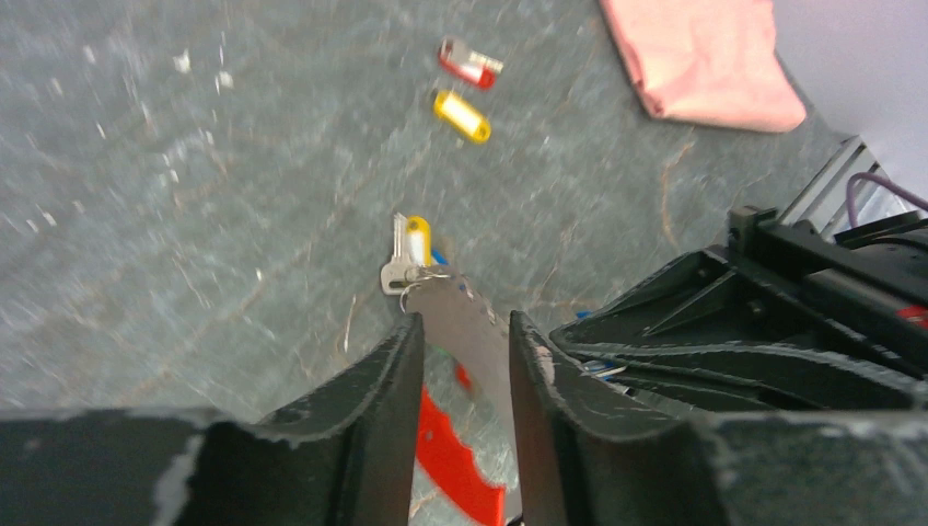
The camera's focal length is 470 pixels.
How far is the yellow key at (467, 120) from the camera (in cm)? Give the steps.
Physical span ≈ 4.9 cm
Edge pixels: (435, 97), (490, 136)
Span in pixels = sqrt((490 - 435)^2 + (136 - 97)^2) = 67 px
Distance = focal length * physical span / span in pixels = 470 * 4.9 / 67 = 34.4 cm
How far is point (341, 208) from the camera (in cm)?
30.4
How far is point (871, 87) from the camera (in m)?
0.562
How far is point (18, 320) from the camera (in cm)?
22.6
